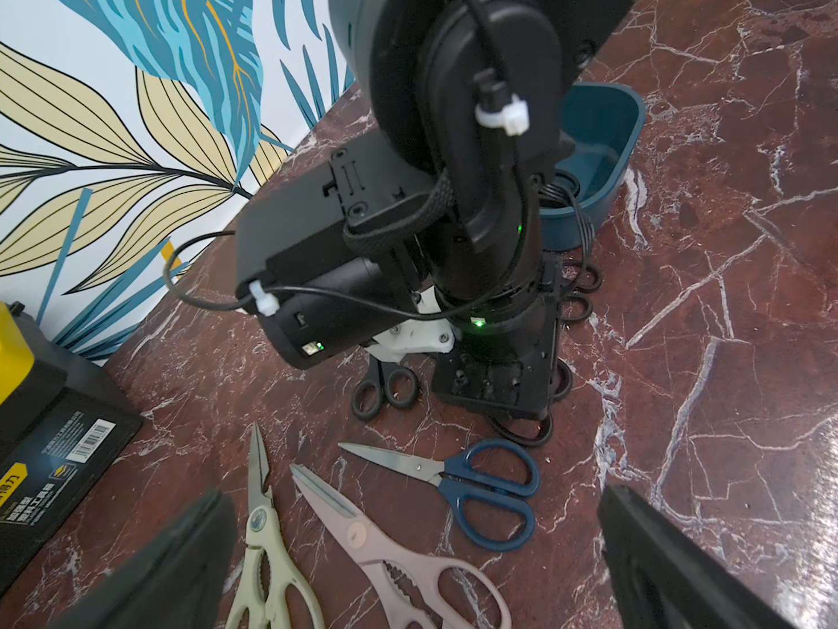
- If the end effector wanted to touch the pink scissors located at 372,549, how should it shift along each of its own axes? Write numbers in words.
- thirty-two millimetres to the left, then one hundred ninety-nine millimetres down, then one hundred five millimetres forward
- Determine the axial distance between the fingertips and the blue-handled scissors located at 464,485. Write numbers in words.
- one hundred twenty-six millimetres
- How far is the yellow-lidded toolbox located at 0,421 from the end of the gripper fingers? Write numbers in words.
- four hundred twenty millimetres
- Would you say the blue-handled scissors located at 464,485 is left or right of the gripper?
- right
